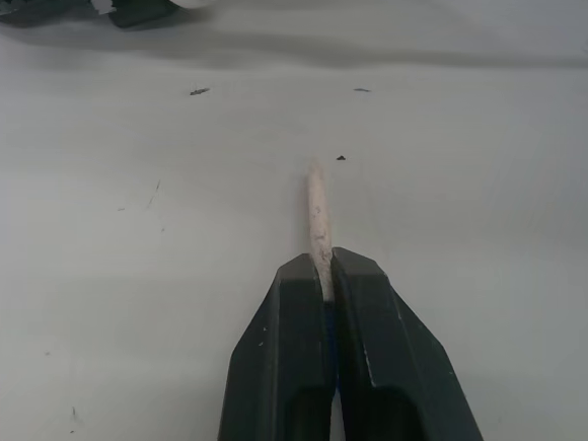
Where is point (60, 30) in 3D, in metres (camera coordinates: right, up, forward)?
(-0.103, 0.083, 0.173)

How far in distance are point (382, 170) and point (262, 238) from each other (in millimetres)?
45

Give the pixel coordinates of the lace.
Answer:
(317, 215)

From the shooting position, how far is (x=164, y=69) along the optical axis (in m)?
0.158

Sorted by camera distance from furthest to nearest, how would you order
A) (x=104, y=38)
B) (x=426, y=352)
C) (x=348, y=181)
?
(x=104, y=38)
(x=348, y=181)
(x=426, y=352)

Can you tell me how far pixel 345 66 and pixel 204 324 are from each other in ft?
0.364

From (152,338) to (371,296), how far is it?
0.195 feet

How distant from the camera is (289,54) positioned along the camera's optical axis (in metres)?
0.161

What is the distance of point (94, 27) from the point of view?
173mm

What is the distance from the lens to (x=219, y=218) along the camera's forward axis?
0.391 ft

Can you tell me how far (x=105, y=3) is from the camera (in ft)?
0.523

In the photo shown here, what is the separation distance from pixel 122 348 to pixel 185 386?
20mm

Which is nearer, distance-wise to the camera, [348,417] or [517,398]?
[348,417]

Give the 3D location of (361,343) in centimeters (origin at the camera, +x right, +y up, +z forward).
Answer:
(1.1, -1.9, 6.3)

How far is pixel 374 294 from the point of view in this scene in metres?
0.073

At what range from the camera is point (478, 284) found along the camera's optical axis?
0.107 meters

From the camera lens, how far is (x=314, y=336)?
6.5 centimetres

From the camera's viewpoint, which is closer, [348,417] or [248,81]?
[348,417]
